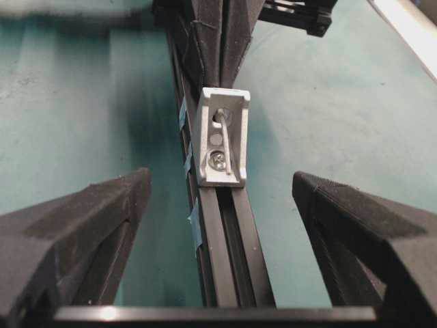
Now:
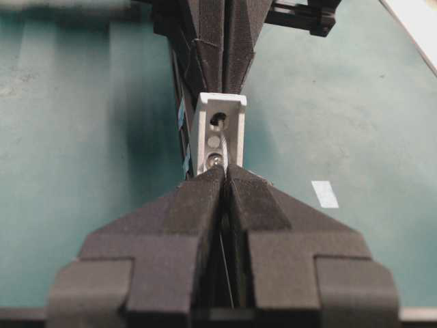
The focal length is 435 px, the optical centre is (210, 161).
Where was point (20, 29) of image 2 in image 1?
[20, 36]
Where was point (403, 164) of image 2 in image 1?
[407, 168]
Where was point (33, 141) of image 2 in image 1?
[32, 142]
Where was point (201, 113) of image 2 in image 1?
[203, 108]
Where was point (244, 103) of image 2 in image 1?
[248, 98]
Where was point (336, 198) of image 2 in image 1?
moved
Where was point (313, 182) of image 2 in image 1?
moved
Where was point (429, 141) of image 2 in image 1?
[432, 147]
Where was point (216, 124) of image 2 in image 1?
[219, 121]
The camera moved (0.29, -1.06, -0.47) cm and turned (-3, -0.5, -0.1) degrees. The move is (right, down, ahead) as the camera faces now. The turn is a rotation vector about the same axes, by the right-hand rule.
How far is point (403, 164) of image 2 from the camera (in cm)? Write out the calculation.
Match in image 1: (407, 168)
Lens distortion: small
Without the rotation = (407, 168) rotated by (3, 0.5, 0.1) degrees = (412, 146)
Shift in y = 146 - 164 = -18 px
Pixels from centre = 146 - 161 = -15 px
Depth = (focal length * move down - pixels from centre * move ahead) / shift = (435 * (-1.06) - (-15) * (-0.47)) / (-18) = (-461.1 - 7.05) / (-18) = -468.15 / (-18) = 26.0 cm
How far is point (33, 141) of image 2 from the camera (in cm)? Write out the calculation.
Match in image 1: (32, 142)
Lens distortion: small
Without the rotation = (32, 142) rotated by (3, 0.5, 0.1) degrees = (36, 119)
Shift in y = 119 - 141 = -22 px
Pixels from centre = 119 - 161 = -42 px
Depth = (focal length * move down - pixels from centre * move ahead) / shift = (435 * (-1.06) - (-42) * (-0.47)) / (-22) = (-461.1 - 19.74) / (-22) = -480.84 / (-22) = 21.9 cm
